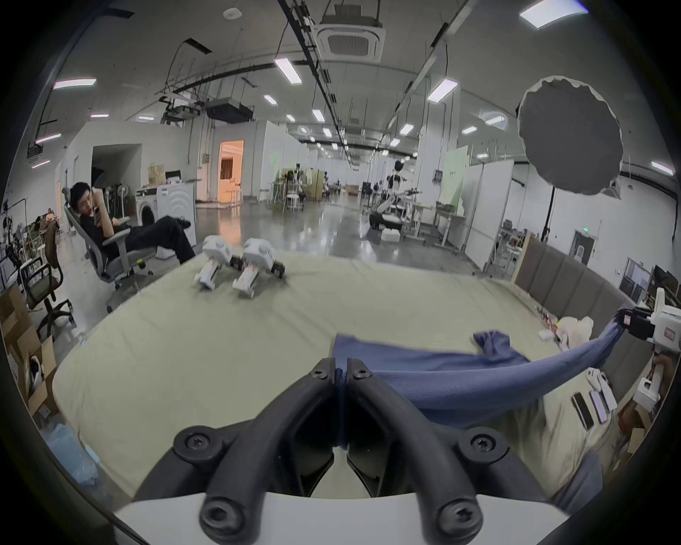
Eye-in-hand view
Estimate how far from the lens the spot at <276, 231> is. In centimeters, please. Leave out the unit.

343.7

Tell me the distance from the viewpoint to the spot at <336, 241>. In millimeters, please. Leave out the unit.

3234

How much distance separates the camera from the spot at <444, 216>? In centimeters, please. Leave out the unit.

383.9

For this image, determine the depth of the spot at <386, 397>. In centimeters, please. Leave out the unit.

6.8

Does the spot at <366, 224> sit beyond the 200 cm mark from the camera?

Yep

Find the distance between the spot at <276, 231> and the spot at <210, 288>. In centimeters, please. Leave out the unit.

299.4

